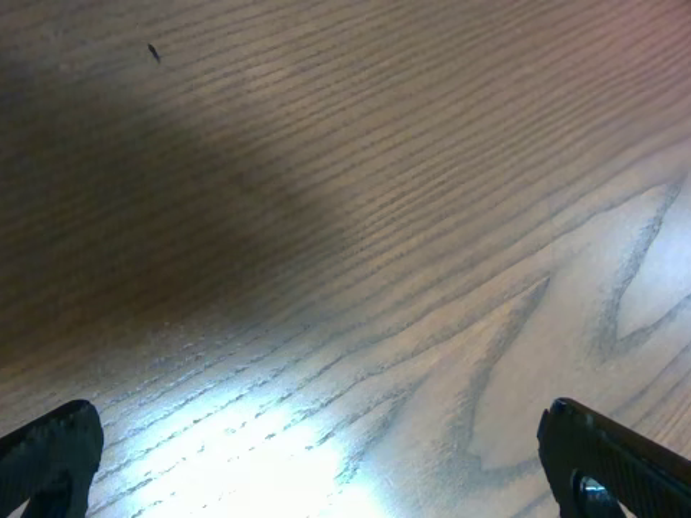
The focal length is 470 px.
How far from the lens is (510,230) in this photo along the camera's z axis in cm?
20.2

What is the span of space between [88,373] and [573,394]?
19.7 cm

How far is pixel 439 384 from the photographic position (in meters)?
0.184

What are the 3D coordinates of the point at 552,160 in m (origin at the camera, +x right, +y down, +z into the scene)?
(0.093, -0.044, 0.214)

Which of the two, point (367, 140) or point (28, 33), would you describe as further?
point (367, 140)

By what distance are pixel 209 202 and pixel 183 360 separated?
0.051 metres

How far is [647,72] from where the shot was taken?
24.6cm

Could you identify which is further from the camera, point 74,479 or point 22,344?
point 22,344

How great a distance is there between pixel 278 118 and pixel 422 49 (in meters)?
0.069

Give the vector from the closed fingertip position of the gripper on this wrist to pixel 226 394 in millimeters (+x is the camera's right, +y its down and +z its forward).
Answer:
(-33, 10, 54)

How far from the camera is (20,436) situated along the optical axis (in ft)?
0.235

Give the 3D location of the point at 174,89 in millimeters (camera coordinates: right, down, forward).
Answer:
(-55, -54, 147)

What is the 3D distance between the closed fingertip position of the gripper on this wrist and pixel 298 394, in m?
0.067

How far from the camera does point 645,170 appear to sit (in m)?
0.242

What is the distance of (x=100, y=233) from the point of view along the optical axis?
0.445 ft

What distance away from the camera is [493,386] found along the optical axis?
195 mm

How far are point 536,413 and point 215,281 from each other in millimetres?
148

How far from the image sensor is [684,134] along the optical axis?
0.839 ft

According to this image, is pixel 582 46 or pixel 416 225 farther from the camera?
pixel 582 46

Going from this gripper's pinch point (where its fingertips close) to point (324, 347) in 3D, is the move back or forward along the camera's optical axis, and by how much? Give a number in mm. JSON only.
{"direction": "forward", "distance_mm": 69}

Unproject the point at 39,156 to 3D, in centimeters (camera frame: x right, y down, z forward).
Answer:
(-8.8, -3.0, 13.0)

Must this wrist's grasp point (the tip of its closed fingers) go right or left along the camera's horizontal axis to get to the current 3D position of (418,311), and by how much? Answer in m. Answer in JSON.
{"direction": "right", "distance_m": 0.033}

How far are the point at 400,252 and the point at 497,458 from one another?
3.75 inches

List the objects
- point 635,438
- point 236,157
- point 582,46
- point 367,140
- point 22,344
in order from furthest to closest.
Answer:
point 582,46 > point 367,140 > point 236,157 > point 22,344 > point 635,438

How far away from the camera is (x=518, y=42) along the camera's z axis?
210mm

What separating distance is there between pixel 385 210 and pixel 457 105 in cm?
5.7

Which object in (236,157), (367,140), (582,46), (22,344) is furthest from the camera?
(582,46)
